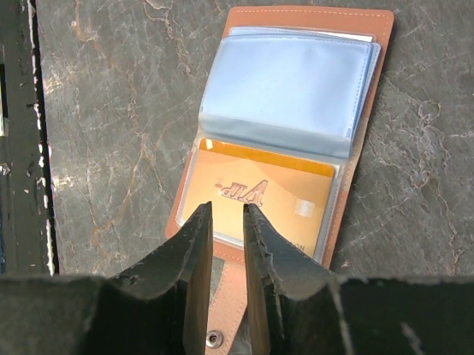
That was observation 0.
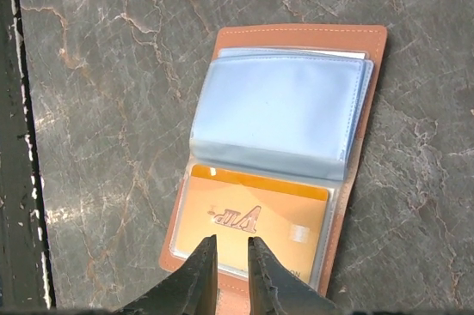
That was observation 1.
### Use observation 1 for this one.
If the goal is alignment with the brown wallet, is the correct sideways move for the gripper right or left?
right

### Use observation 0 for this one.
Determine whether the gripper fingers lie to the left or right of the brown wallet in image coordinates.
left

